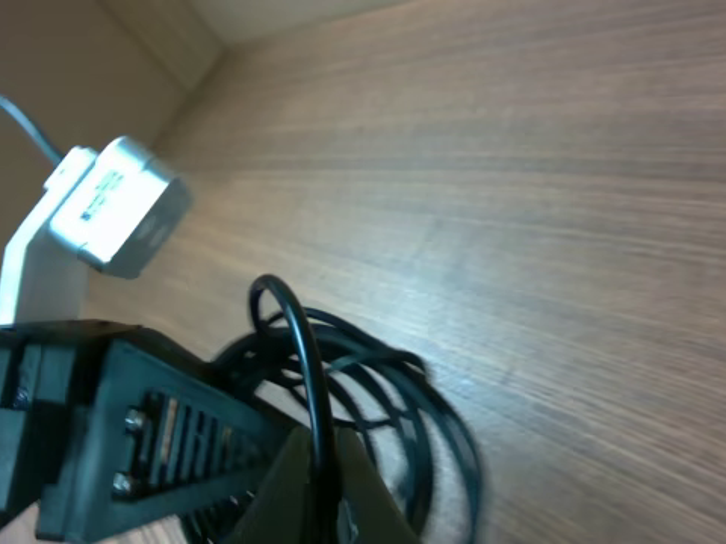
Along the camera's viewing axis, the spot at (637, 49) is 0.361 m out.
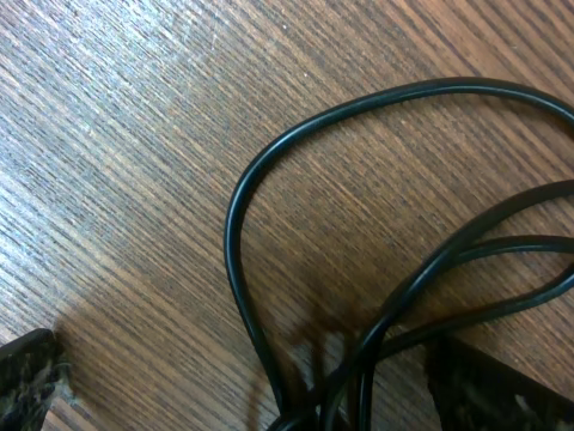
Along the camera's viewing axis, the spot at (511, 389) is 0.073 m out.
